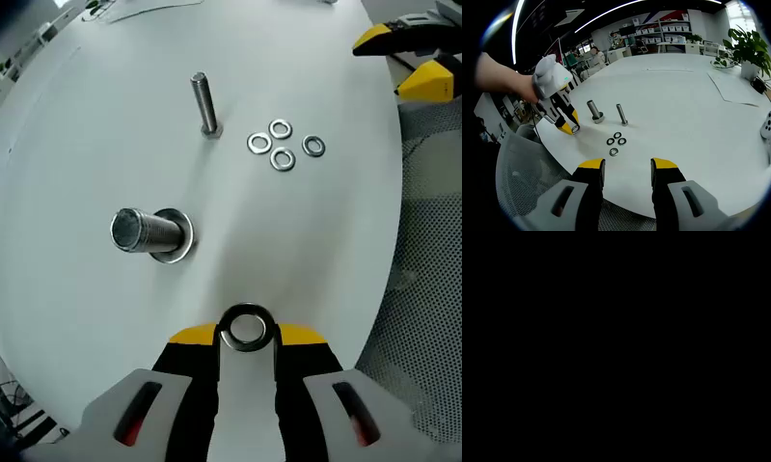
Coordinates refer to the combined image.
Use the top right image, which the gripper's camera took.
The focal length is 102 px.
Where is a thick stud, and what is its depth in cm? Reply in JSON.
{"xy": [594, 110], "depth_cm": 27.1}
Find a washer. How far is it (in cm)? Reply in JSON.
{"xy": [574, 128], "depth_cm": 30.2}
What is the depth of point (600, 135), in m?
0.25
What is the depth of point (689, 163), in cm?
13.5
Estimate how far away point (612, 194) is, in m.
0.13
